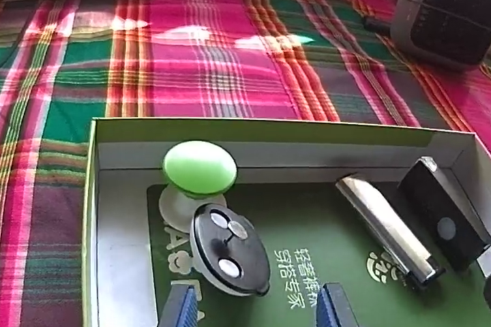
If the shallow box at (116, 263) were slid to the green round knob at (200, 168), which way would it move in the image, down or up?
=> up
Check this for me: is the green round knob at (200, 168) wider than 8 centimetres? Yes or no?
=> no
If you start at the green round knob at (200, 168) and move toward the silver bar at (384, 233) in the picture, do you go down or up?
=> down
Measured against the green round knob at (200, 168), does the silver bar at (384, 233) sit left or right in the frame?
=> right
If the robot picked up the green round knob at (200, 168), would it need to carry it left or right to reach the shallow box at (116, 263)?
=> left
